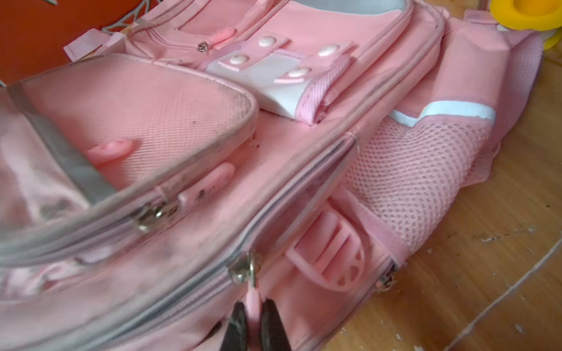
As for the pale pink fabric backpack at [146, 112] and point [474, 63], the farther away is point [474, 63].
The straight-line distance between the pale pink fabric backpack at [146, 112] and point [474, 63] is 205 mm.
Along the camera's viewing axis, point [461, 132] is 148 mm out.
Point [107, 9] sits 424 mm from the camera.
Point [151, 82] and point [429, 294] sit about 230 mm from each other.
Measured from the camera, point [151, 82] is 160 mm away.
